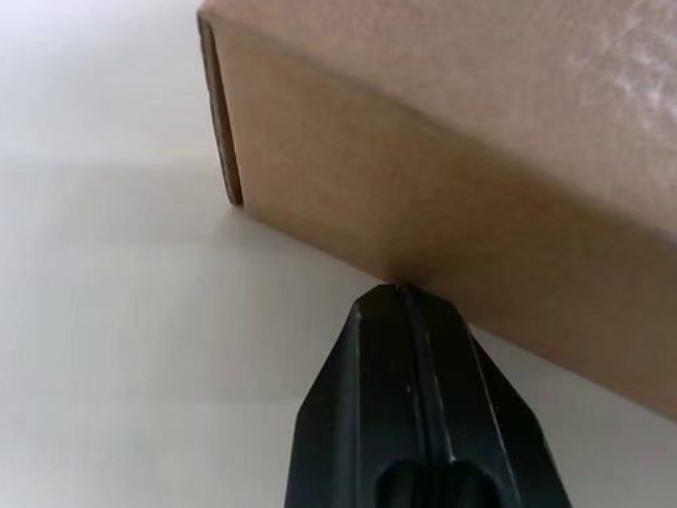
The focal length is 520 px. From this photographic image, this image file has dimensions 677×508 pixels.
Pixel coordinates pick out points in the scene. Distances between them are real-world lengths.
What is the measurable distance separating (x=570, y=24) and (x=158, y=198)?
7.4cm

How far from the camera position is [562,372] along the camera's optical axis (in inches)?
3.73

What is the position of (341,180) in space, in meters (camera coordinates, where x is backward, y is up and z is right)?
(-0.072, 0.010, 0.001)

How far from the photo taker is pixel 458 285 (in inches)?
3.24

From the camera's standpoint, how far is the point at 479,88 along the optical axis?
0.191 feet

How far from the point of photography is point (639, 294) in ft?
0.208

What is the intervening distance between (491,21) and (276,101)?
0.091 feet

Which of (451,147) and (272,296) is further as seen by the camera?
(272,296)

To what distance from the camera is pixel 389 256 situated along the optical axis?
0.085m

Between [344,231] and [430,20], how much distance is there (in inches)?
1.40

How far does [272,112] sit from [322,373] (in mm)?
34

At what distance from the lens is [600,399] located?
0.094 m

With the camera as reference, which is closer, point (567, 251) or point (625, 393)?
point (567, 251)

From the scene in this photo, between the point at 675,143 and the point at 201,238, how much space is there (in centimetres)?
7.6

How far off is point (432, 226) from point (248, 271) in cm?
3.9

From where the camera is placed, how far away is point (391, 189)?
2.68 inches

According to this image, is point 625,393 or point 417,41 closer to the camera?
point 417,41

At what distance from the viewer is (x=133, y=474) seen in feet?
0.275

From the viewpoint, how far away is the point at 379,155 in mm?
63

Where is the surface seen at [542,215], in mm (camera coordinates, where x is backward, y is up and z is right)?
(-59, 4, 24)

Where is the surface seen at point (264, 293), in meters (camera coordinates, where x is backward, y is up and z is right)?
(-0.095, -0.007, -0.013)
